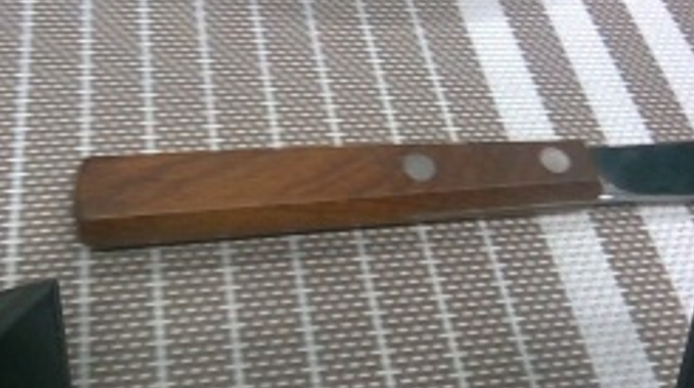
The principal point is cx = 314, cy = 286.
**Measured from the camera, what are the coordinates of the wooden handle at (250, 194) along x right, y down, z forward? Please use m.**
-0.011, -0.016, 0.109

